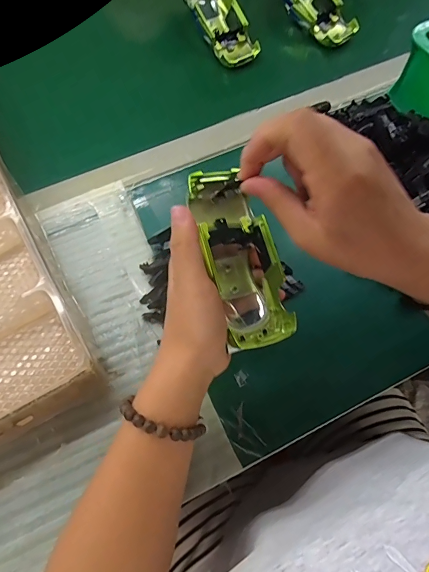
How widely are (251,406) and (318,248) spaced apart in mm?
162

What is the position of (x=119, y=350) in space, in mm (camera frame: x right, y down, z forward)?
(-85, 58, 328)

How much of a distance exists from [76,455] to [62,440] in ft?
0.059

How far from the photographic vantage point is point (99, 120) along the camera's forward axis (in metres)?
0.798

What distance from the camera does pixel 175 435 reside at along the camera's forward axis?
0.234m

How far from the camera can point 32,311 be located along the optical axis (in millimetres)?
331

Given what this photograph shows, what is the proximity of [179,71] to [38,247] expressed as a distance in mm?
577

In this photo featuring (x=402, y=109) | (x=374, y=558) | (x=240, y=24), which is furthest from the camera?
(x=240, y=24)

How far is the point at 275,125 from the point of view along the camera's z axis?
0.605 feet

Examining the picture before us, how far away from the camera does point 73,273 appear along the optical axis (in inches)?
13.84

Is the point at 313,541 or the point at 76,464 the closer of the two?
the point at 313,541

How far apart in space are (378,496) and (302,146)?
0.686ft

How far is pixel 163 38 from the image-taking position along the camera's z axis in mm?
705

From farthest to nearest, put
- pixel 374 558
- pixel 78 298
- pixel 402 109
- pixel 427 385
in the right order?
pixel 427 385
pixel 402 109
pixel 78 298
pixel 374 558

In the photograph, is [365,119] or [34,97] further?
[34,97]

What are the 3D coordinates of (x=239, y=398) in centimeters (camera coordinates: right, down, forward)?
(2.1, 9.8, 31.9)

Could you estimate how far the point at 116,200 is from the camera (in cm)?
39.1

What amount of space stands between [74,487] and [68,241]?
22.3cm

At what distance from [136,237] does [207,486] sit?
238 millimetres

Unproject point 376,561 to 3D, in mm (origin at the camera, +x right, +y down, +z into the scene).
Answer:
(83, 141, 187)

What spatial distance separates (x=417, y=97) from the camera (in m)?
0.410

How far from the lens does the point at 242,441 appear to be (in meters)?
0.304

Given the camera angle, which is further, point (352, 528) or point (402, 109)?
point (402, 109)
